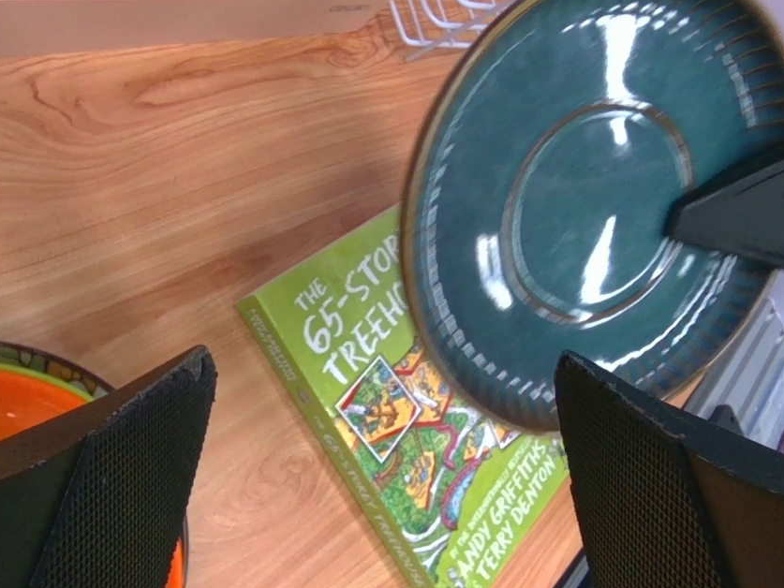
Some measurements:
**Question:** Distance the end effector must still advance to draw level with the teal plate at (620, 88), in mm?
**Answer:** 69 mm

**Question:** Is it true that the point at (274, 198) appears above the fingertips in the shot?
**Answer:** yes

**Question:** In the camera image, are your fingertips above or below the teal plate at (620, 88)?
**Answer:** below

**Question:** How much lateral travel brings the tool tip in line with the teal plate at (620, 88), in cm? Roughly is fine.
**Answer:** right: 6 cm

